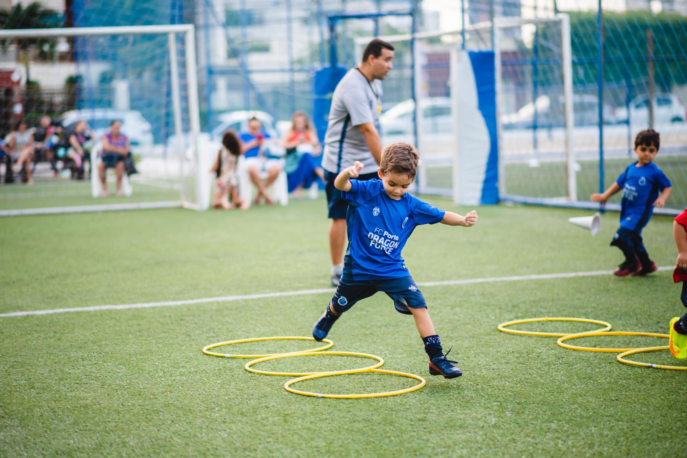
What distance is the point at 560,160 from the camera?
18.6 meters

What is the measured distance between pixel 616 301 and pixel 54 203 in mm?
11728

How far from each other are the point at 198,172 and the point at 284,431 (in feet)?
30.7

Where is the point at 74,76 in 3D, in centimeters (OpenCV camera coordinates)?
(-616, -350, 1598)

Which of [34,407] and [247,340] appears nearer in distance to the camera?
[34,407]

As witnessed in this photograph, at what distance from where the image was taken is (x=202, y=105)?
91.2 feet

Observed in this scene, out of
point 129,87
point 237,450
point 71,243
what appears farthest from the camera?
point 129,87

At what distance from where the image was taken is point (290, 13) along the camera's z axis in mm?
21344

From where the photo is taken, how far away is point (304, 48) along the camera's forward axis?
23656mm

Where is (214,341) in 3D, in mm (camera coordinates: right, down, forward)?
(-801, 696, 4320)

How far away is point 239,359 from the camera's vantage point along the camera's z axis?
3.95 metres

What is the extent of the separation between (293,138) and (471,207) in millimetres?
3822

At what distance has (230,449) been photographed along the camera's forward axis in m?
2.74

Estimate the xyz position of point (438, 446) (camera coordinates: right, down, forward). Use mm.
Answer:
(372, 851, 2725)

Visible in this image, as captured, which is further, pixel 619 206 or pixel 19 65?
pixel 19 65

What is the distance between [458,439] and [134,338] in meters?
2.39

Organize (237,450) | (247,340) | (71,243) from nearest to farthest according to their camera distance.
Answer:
(237,450) < (247,340) < (71,243)

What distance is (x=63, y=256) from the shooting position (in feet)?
25.1

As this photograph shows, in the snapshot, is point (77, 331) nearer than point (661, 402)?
No

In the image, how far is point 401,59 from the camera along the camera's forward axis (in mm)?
21391

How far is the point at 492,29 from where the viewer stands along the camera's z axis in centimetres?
1099

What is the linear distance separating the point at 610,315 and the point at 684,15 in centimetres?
917

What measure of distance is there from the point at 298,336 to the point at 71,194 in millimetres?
12448
